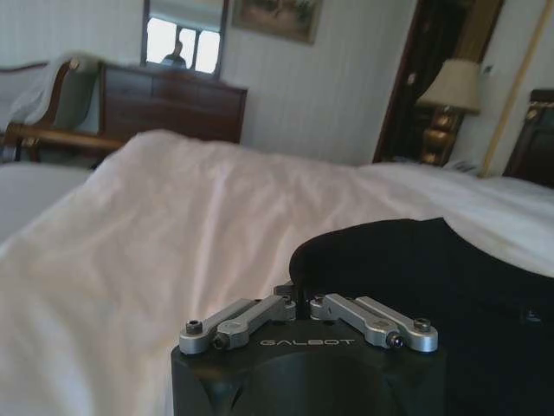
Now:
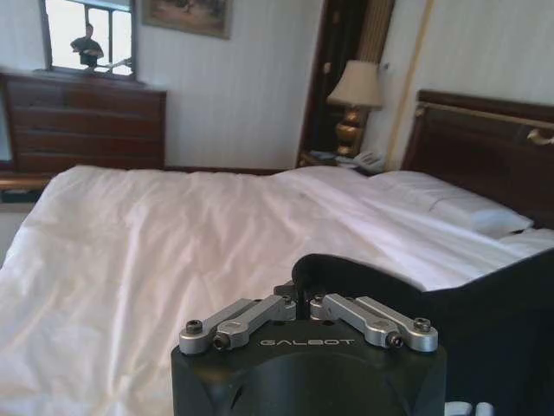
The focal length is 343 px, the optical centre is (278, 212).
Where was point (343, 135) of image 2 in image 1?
[431, 141]
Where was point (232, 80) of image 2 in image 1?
[311, 85]
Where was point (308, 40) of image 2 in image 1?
[394, 49]
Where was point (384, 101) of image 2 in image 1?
[483, 106]
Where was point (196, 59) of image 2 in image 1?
[278, 62]
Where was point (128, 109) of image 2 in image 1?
[209, 103]
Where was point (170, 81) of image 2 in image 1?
[250, 82]
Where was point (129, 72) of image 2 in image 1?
[213, 71]
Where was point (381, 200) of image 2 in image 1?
[501, 190]
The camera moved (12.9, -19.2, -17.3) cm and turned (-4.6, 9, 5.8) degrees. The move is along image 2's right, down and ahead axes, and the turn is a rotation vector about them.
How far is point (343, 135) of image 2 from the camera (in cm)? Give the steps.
Match in image 1: (431, 141)
Lens distortion: small
With the camera's turn undone = (431, 141) rotated by (4.6, -9, -5.8) degrees = (364, 104)
Parallax in y = 104 - 135 = -31 px
Pixels from centre = 104 - 212 = -108 px
Depth = (focal length × move down - pixels from centre × move ahead) / parallax = (343 × (-19.2) - (-108) × (-17.3)) / (-31) = (-6585.6 - 1868.4) / (-31) = -8454 / (-31) = 272.7 cm
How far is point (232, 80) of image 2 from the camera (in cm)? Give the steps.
Match in image 1: (311, 85)
Lens distortion: small
With the camera's turn undone = (311, 85) rotated by (4.6, -9, -5.8) degrees = (242, 53)
Parallax in y = 53 - 80 = -27 px
Pixels from centre = 53 - 212 = -159 px
Depth = (focal length × move down - pixels from centre × move ahead) / parallax = (343 × (-19.2) - (-159) × (-17.3)) / (-27) = (-6585.6 - 2750.7) / (-27) = -9336.3 / (-27) = 345.8 cm
